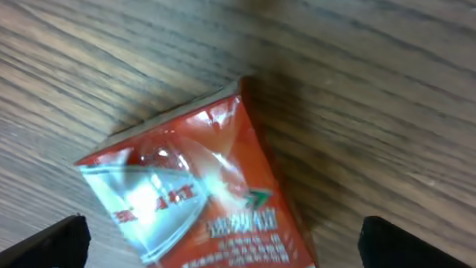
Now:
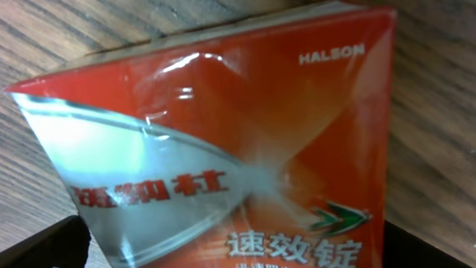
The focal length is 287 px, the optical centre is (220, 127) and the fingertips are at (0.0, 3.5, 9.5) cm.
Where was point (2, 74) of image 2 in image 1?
[58, 142]
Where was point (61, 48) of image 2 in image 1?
[98, 124]
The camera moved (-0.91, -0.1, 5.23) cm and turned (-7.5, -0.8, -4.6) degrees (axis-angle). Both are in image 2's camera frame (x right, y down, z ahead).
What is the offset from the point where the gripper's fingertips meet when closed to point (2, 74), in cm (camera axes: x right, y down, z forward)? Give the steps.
In image 1: (58, 142)
Lens distortion: small
Without the rotation = (58, 142) rotated by (7.5, 0.8, 4.6) degrees = (63, 92)
Shift in x = 63 - 2 = 61 px
Pixels from centre = 63 - 220 = -157 px
Depth = (focal length * move right - pixels from centre * move ahead) / shift = (287 * (-0.91) - (-157) * 5.23) / 61 = (-261.17 - (-821.11)) / 61 = 559.94 / 61 = 9.2 cm
Right of the camera = (x - centre x) * depth / focal length = (2 - 220) * 9.2 / 287 = -7.0 cm
Down from the camera = (y - centre y) * depth / focal length = (74 - 127) * 9.2 / 287 = -1.7 cm
From the fingertips = (right, down, depth) - fingertips = (-7.0, -1.7, 9.2) - (0.0, 3.5, 9.5) = (-7.0, -5.2, -0.3) cm
Is that point where the fingertips would close? no
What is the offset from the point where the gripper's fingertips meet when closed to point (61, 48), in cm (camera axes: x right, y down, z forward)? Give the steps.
In image 1: (98, 124)
Lens distortion: small
Without the rotation = (98, 124) rotated by (7.5, 0.8, 4.6) degrees = (103, 77)
Shift in x = 103 - 61 = 42 px
Pixels from centre = 103 - 220 = -117 px
Depth = (focal length * move right - pixels from centre * move ahead) / shift = (287 * (-0.91) - (-117) * 5.23) / 42 = (-261.17 - (-611.91)) / 42 = 350.74 / 42 = 8.4 cm
Right of the camera = (x - centre x) * depth / focal length = (61 - 220) * 8.4 / 287 = -4.7 cm
Down from the camera = (y - centre y) * depth / focal length = (48 - 127) * 8.4 / 287 = -2.3 cm
From the fingertips = (right, down, depth) - fingertips = (-4.7, -2.3, 8.4) - (0.0, 3.5, 9.5) = (-4.7, -5.8, -1.1) cm
Is that point where the fingertips would close? no
